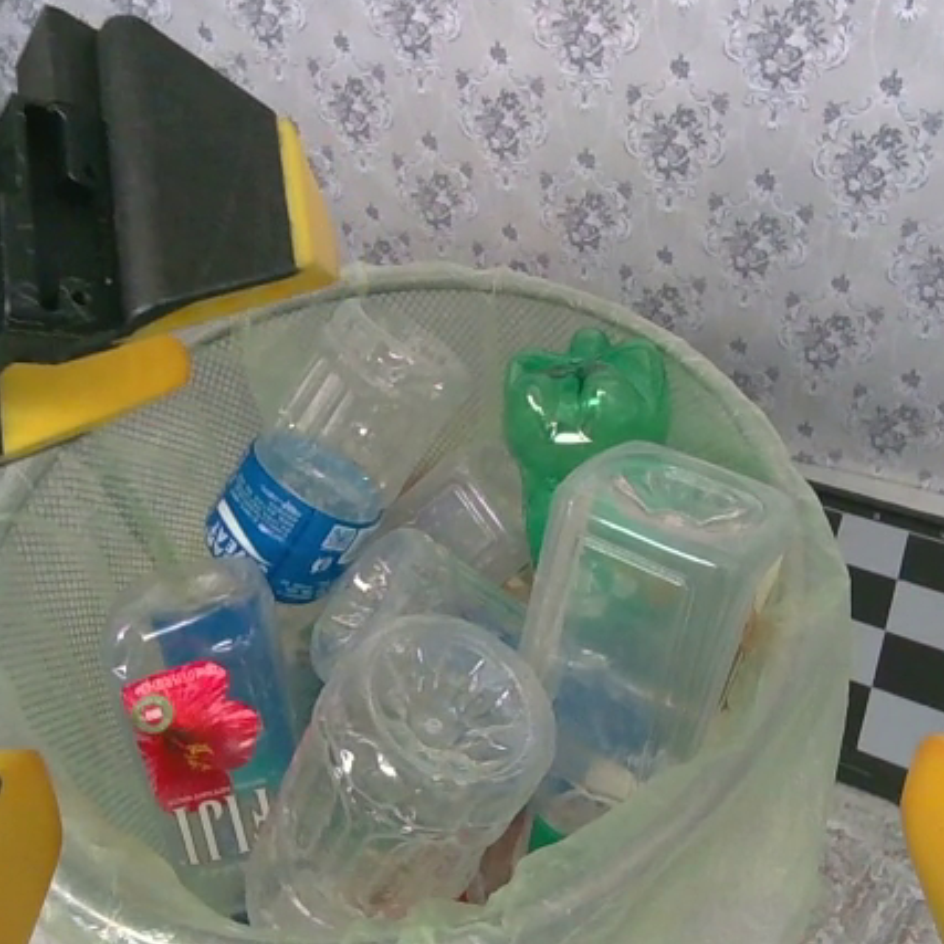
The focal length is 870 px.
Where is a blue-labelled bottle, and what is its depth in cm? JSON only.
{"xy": [315, 485], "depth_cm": 33.8}
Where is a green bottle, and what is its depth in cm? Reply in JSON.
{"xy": [580, 401], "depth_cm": 29.1}
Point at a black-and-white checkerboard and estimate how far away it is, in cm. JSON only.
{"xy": [927, 578], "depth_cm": 51.8}
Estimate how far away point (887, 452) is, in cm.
63.2
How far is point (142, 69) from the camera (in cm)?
16.1
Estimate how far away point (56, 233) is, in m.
0.153
